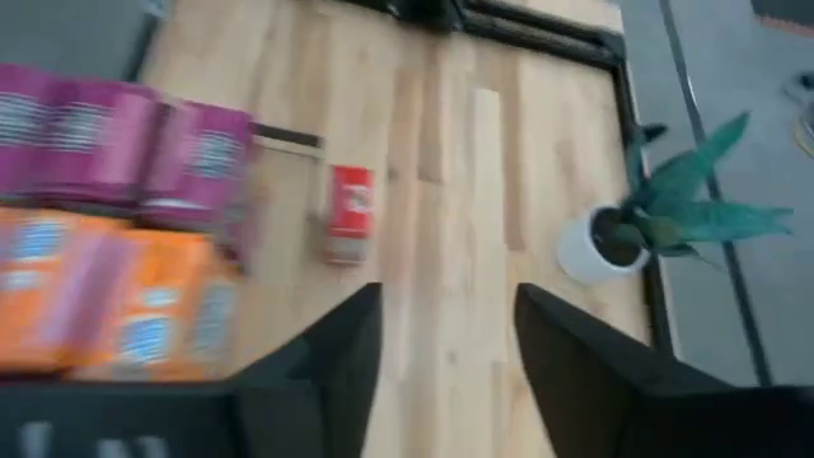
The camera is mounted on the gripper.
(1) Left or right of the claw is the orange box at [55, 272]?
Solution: left
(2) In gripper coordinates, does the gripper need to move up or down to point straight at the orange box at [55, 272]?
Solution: down
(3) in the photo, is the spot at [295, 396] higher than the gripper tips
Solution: no
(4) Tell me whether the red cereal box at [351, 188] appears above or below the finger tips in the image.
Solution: above
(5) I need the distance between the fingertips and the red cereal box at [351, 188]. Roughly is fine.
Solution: 31 cm
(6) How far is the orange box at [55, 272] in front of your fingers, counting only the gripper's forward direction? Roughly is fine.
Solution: 8 cm
